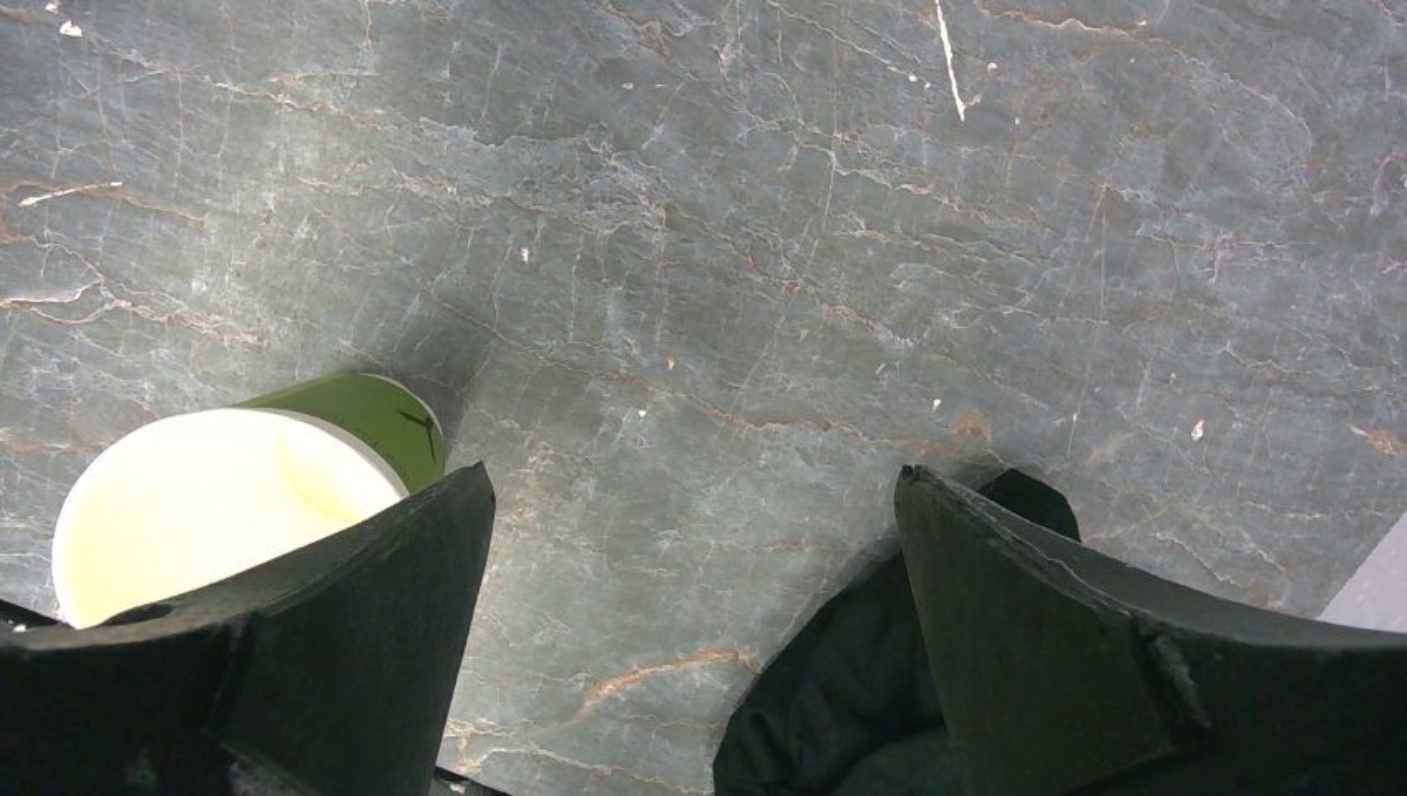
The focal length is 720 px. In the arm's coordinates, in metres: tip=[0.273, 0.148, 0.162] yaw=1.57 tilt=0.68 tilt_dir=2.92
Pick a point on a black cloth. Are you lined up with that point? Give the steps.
Black cloth: at (833, 730)
Where the gripper would land, going straight down: (630, 359)
Gap right in the picture ≈ 0.082 m
Gap up in the picture ≈ -0.161 m
Picture right, in the arm's axes = (cos(yaw), sin(yaw)) = (cos(1.57), sin(1.57)) = (0.001, 1.000)
Picture up, in the arm's axes = (-sin(yaw), cos(yaw)) = (-1.000, 0.001)
Move = gap right × picture right + gap up × picture up = 0.082 × (0.001, 1.000) + (-0.161) × (-1.000, 0.001) = (0.161, 0.082) m
Target = tip + move = (0.273, 0.148) + (0.161, 0.082) = (0.434, 0.230) m
Length of the move = √(0.161² + 0.082²) = 0.181 m
Lined up (within 0.02 m)? 0.181 ≥ 0.02, so no
